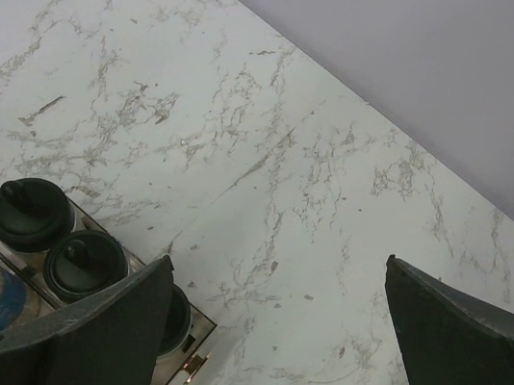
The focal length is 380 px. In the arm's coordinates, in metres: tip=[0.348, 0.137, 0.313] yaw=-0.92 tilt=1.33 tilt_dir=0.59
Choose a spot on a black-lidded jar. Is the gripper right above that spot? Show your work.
Black-lidded jar: at (87, 263)
Spot straight below the gripper: (215, 353)
Gap right in the image ≈ -0.118 m
Gap up in the image ≈ 0.053 m
Image right, in the arm's axes = (cos(yaw), sin(yaw)) = (cos(-0.92), sin(-0.92)) = (0.606, -0.796)
Image up, in the arm's axes = (-sin(yaw), cos(yaw)) = (0.796, 0.606)
Move = gap right · image right + gap up · image up = -0.118 · (0.606, -0.796) + 0.053 · (0.796, 0.606) = (-0.029, 0.126) m
New position = tip + move = (0.348, 0.137) + (-0.029, 0.126) = (0.319, 0.263) m
Length of the move = √((-0.029)² + 0.126²) = 0.129 m
Lined up (within 0.02 m)? 0.129 ≥ 0.02, so no
